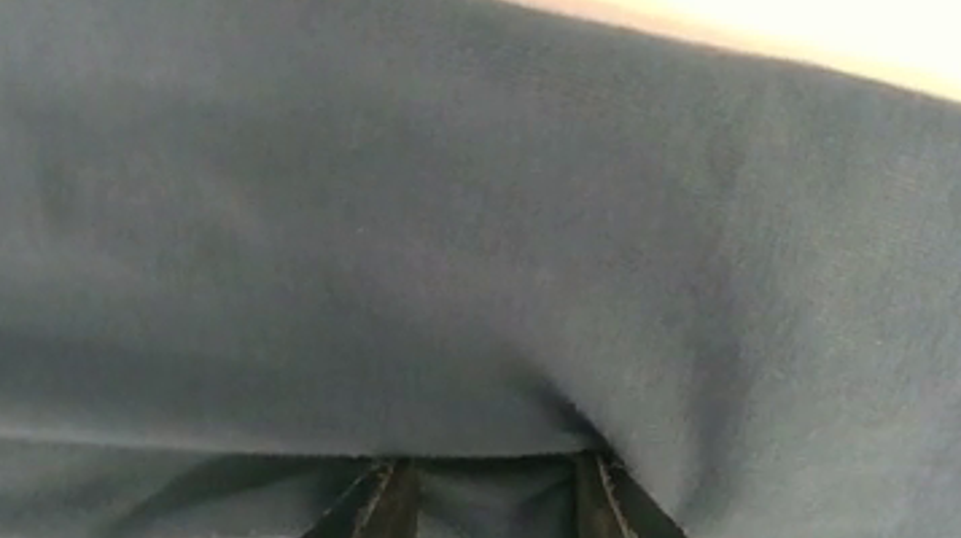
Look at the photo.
axial distance tip to the cloth at (63, 240): 0.7 inches
lateral move to align with the cloth at (63, 240): Left by 2.2 inches
